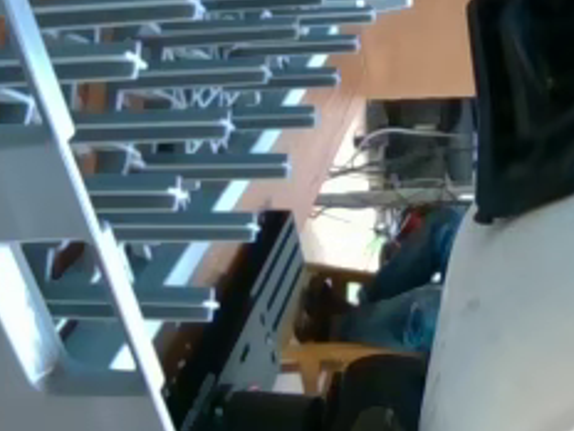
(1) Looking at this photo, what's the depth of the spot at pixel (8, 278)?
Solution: 10.6 in
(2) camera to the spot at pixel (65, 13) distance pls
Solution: 13.1 in
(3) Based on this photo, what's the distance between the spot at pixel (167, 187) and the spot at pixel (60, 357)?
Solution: 2.7 in
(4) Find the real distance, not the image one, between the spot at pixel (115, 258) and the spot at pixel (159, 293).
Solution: 3.2 in
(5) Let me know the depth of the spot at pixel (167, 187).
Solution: 11.9 in
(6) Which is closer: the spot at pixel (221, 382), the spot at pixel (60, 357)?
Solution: the spot at pixel (60, 357)
